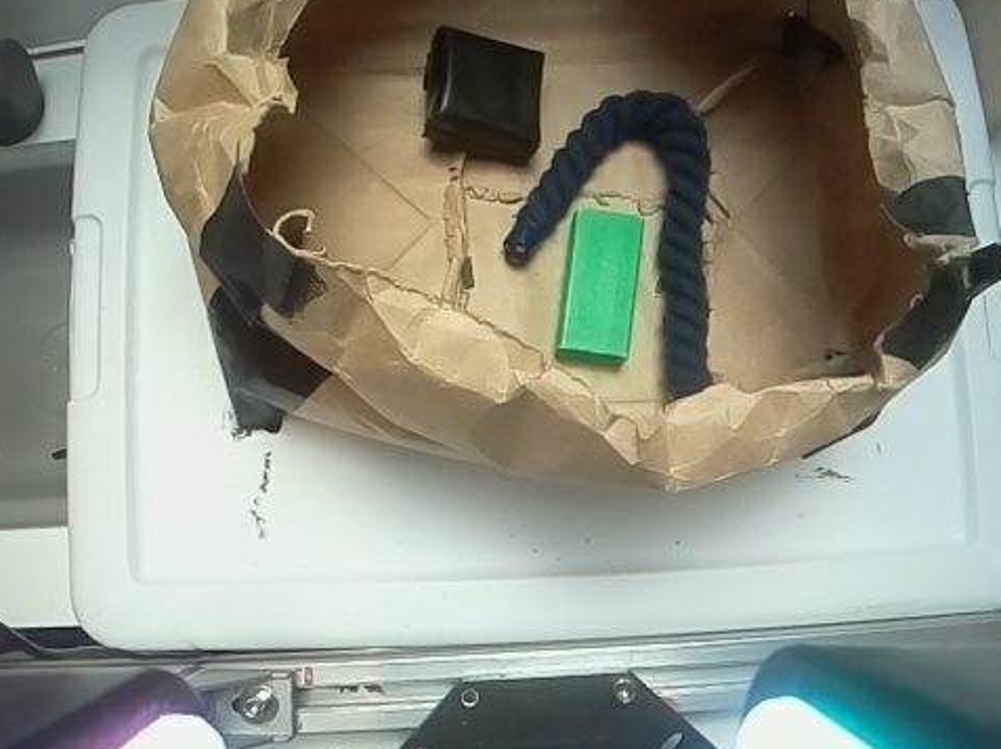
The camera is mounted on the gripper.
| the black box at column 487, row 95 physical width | 4.8 cm |
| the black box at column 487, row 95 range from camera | 27.0 cm |
